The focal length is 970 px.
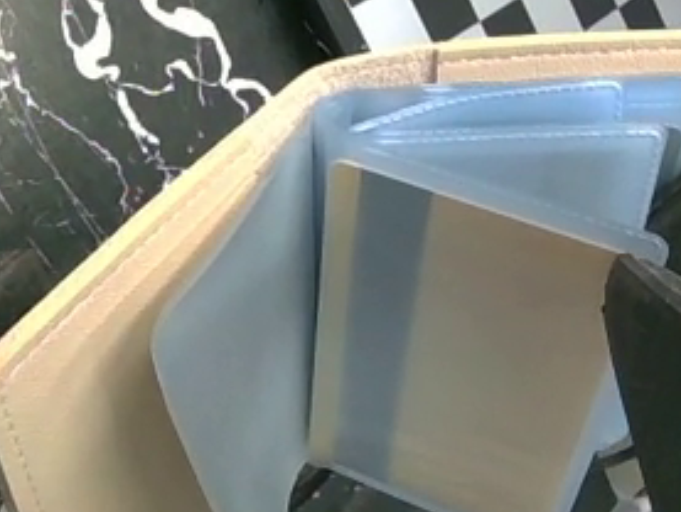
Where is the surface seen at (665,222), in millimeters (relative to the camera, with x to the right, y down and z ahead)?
(61, -6, 181)

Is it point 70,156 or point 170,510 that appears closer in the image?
point 170,510

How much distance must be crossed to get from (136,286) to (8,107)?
0.239m

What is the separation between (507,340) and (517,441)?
24 millimetres

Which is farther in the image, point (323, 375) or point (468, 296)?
point (323, 375)

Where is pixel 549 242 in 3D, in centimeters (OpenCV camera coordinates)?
(3.3, -0.2, 15.5)

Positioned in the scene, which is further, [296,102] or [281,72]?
[281,72]

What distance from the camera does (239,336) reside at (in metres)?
0.160

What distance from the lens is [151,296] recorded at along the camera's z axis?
0.459ft

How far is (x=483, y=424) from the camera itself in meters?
0.186

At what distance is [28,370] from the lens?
0.125 meters

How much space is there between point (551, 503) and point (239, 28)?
276mm

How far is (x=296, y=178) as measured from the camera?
16.4cm

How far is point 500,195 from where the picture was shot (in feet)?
0.528

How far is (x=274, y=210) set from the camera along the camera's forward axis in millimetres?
159

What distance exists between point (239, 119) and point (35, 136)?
89 mm

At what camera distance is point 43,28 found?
0.358 metres

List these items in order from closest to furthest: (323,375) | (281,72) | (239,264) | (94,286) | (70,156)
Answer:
1. (94,286)
2. (239,264)
3. (323,375)
4. (70,156)
5. (281,72)

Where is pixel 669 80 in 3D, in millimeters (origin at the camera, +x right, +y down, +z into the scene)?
(59, -31, 170)

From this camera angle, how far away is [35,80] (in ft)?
1.165

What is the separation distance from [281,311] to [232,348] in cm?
1.8

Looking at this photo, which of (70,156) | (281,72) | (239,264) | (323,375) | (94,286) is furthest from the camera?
(281,72)

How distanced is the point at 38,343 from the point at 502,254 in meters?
0.075
